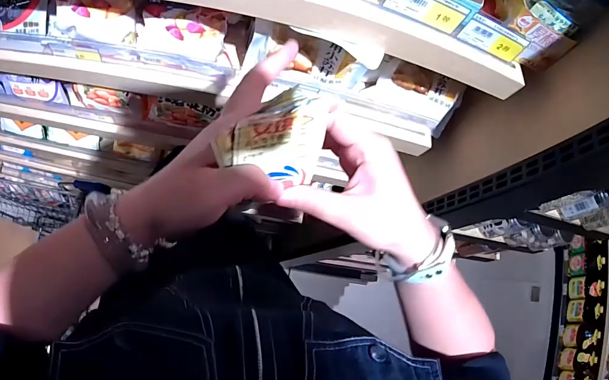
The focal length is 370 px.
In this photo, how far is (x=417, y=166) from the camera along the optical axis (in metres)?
0.578

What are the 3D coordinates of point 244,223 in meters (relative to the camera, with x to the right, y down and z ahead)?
(-0.123, 0.069, 0.754)

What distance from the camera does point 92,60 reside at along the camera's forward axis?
0.415 m

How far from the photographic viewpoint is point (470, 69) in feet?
1.138

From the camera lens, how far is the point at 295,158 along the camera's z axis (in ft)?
0.747

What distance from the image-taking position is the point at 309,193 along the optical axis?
9.62 inches

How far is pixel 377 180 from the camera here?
0.238 metres

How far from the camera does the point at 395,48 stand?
0.339 meters

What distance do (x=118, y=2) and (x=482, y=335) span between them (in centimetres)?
54.2

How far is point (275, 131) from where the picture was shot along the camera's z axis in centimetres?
20.6

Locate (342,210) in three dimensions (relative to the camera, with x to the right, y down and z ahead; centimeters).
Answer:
(2.5, 1.3, 24.2)

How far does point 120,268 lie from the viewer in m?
0.227

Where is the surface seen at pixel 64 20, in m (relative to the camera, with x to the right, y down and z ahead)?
(-0.287, -0.208, 0.348)
